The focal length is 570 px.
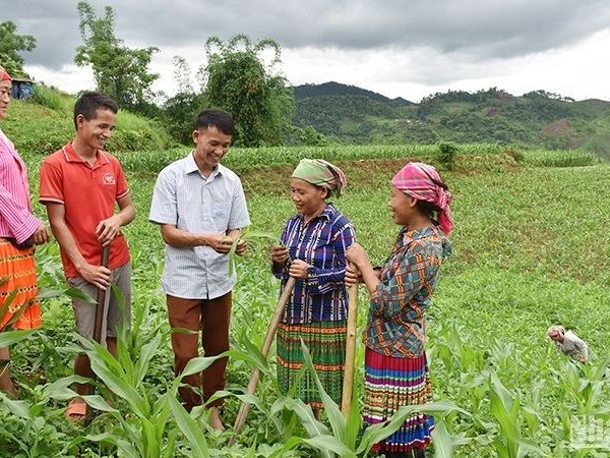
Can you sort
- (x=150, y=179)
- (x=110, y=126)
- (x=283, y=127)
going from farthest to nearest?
(x=283, y=127)
(x=150, y=179)
(x=110, y=126)

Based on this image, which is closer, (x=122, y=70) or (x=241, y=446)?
(x=241, y=446)

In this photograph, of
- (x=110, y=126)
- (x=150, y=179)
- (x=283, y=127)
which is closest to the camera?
(x=110, y=126)

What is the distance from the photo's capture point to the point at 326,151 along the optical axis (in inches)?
762

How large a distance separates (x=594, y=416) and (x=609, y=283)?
7761 millimetres

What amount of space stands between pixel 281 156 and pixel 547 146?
57.1 meters

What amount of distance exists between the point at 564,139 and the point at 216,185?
76.4m

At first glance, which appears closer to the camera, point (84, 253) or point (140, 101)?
point (84, 253)

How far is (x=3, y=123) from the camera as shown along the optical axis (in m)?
15.0

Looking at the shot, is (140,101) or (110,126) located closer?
(110,126)

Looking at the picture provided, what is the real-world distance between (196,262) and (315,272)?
0.60m

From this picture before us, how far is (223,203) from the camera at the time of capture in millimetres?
2906

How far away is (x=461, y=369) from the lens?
13.0 feet

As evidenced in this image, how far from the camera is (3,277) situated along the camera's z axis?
236 cm

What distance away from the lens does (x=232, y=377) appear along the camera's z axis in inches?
135

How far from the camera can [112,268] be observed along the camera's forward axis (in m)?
2.80

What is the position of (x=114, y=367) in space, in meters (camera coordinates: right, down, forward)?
(-0.83, 0.61, 2.49)

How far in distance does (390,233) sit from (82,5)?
2945 centimetres

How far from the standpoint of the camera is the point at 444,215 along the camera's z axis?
2.46 metres

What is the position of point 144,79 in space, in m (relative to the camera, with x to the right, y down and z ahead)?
(-8.37, -7.78, 29.70)

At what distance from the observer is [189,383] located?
2993 mm

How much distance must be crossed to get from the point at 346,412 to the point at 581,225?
41.6 feet

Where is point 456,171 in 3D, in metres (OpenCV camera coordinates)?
(5.40, -2.04, 20.39)
